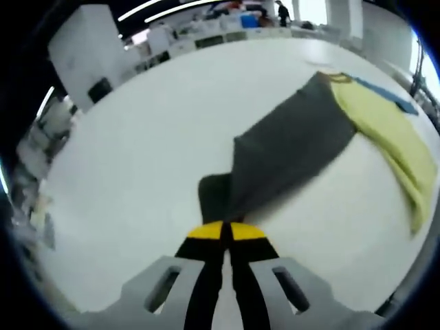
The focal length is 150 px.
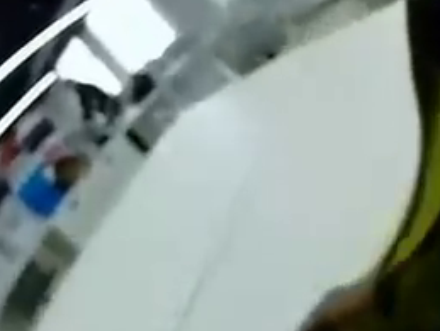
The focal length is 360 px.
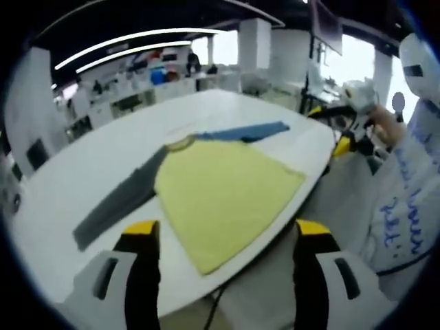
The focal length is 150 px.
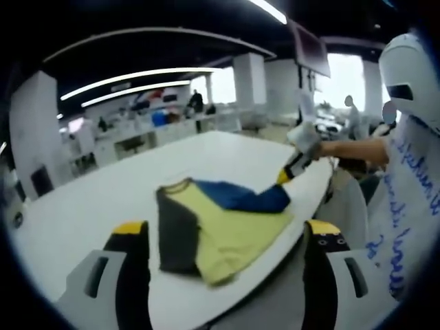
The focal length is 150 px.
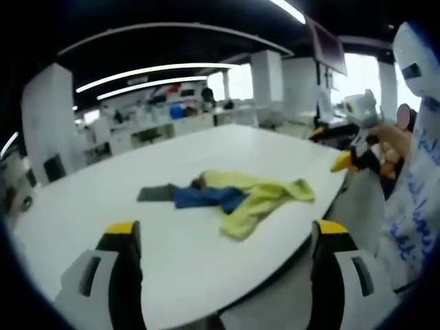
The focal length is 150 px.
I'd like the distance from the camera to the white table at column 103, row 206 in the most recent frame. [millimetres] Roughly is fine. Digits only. 398
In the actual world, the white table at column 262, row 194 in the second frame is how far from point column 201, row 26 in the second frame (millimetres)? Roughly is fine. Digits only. 4464
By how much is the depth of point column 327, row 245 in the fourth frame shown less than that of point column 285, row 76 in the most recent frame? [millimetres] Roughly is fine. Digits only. 4465
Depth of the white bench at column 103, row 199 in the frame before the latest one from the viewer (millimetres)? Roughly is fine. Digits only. 489
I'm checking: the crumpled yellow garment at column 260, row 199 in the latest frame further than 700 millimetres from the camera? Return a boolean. False
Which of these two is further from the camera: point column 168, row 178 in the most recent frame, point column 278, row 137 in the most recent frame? point column 278, row 137 in the most recent frame
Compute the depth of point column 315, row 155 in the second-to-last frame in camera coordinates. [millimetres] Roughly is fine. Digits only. 338
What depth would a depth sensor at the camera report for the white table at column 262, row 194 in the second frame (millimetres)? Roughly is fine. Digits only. 457
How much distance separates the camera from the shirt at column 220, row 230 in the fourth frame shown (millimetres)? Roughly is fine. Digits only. 362
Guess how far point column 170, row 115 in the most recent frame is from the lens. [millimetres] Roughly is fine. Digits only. 2462
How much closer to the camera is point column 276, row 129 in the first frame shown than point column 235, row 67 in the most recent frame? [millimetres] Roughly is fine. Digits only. 5370
